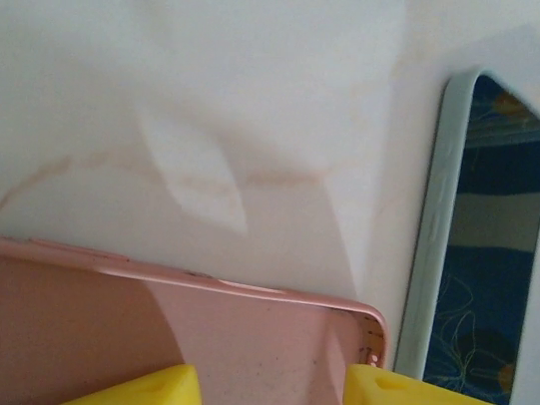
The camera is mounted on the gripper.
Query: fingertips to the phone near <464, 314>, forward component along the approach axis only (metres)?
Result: 0.050 metres.
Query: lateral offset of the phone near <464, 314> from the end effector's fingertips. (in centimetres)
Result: Right: 7.3 centimetres.
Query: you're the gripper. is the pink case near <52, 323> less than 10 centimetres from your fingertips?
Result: Yes.
